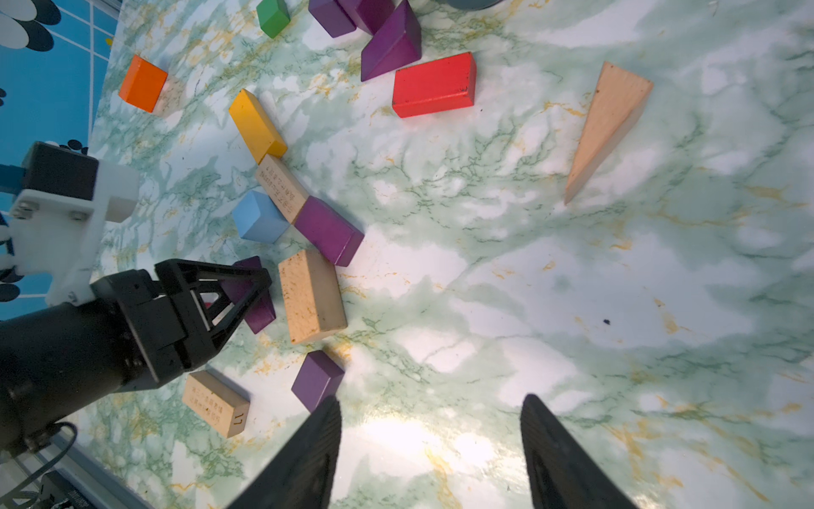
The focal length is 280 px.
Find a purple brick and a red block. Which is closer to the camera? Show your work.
Purple brick: pixel (329, 232), depth ≈ 22.1 cm
Red block: pixel (433, 87), depth ≈ 20.1 cm
Depths: 20.1 < 22.1
Answer: red block
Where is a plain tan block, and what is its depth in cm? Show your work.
Location: (309, 283)
Opposite edges: (301, 251), (320, 338)
Apparent size = √((320 - 301)² + (338 - 251)²) = 89 px
Real size ≈ 6.1 cm
Depth = focal length × real size / apparent size = 280 × 6.1 / 89 = 19.2 cm
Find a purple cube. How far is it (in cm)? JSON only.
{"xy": [320, 375], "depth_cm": 20.5}
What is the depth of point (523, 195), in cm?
18.0
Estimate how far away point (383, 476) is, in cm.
19.0
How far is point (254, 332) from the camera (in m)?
0.253
